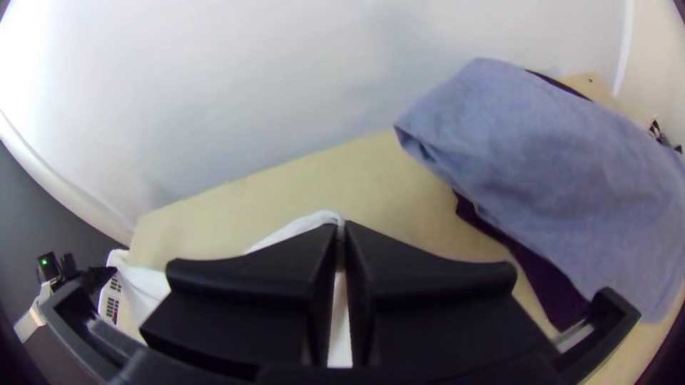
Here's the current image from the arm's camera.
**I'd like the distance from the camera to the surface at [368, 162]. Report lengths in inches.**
I'd estimate 12.0in.

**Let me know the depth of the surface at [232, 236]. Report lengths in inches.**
About 13.5in.

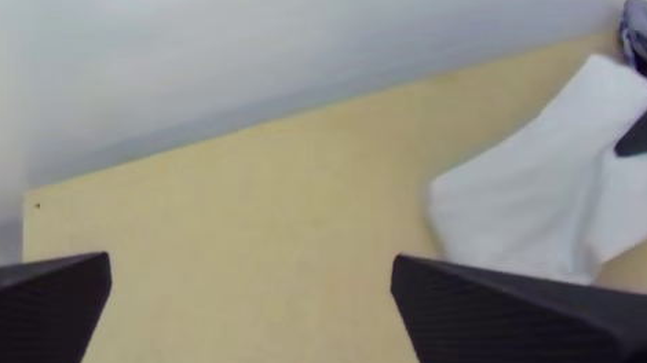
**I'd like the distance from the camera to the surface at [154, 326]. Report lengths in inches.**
I'd estimate 18.0in.

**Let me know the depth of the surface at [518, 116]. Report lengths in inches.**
About 23.6in.

